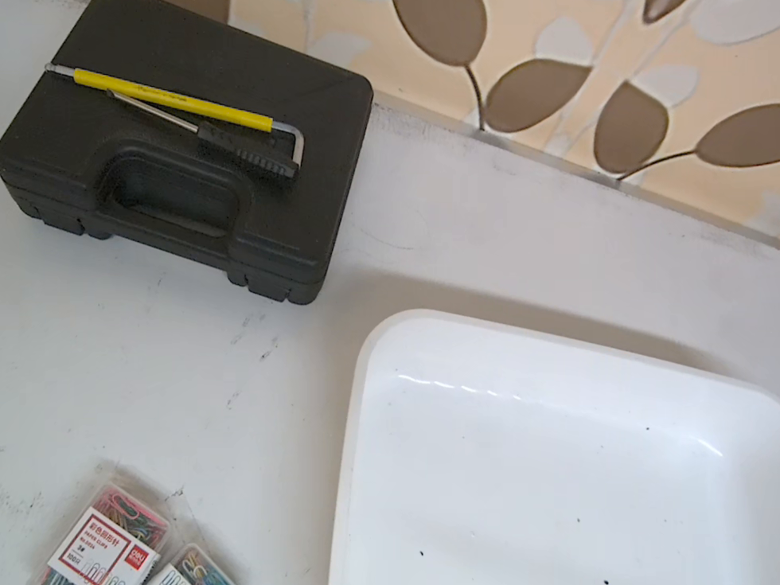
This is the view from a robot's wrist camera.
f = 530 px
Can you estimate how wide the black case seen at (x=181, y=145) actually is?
About 22.9 centimeters.
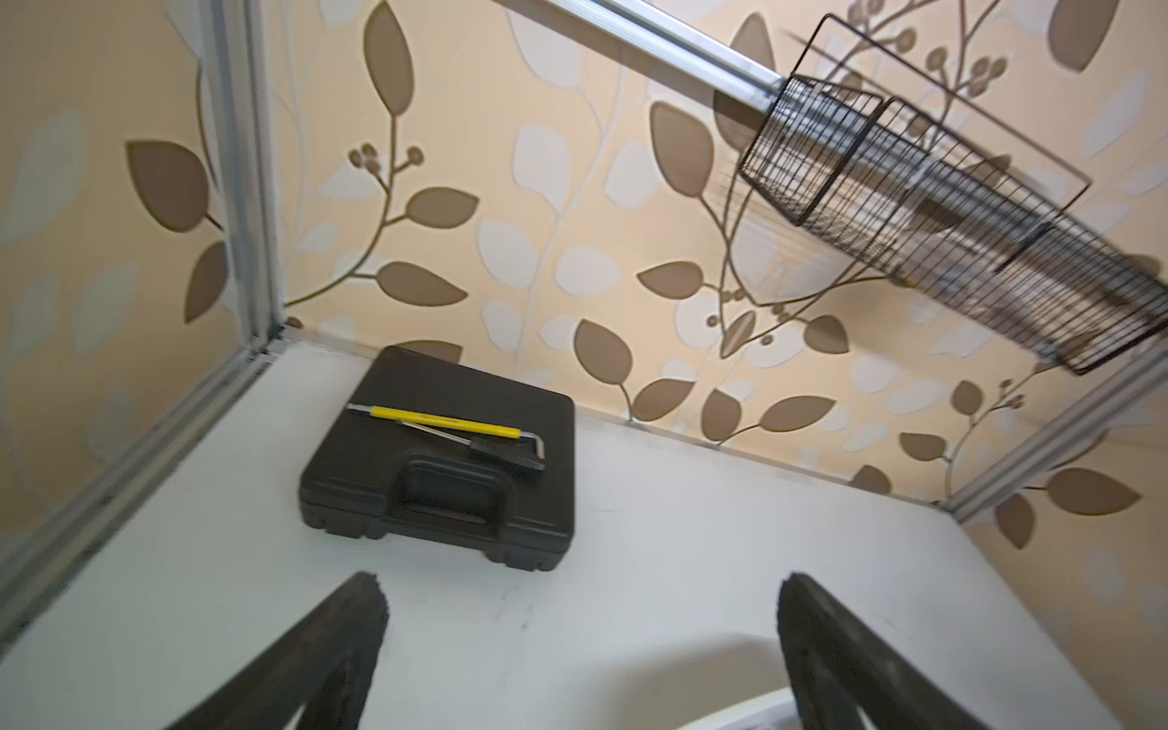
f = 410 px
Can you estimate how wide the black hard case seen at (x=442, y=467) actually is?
About 22.5 centimeters.
